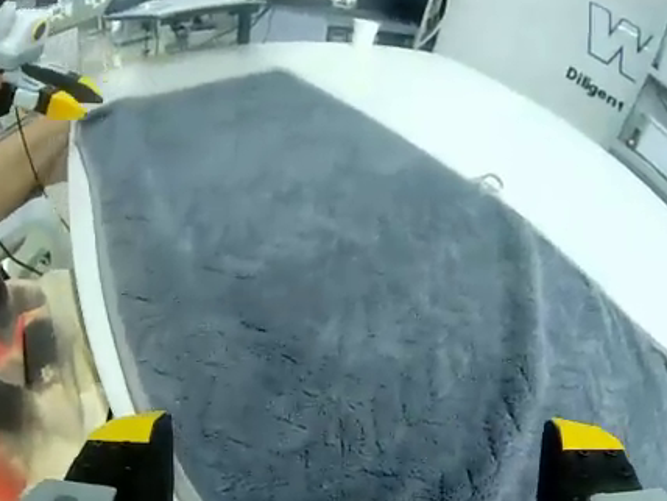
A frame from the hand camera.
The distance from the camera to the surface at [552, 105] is 201.4 cm.
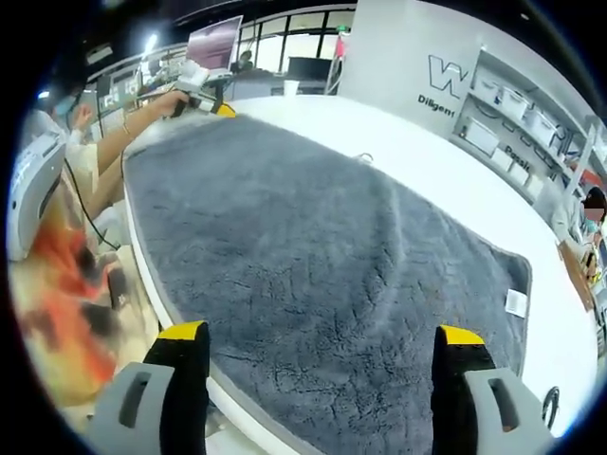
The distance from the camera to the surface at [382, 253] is 18.4 cm.
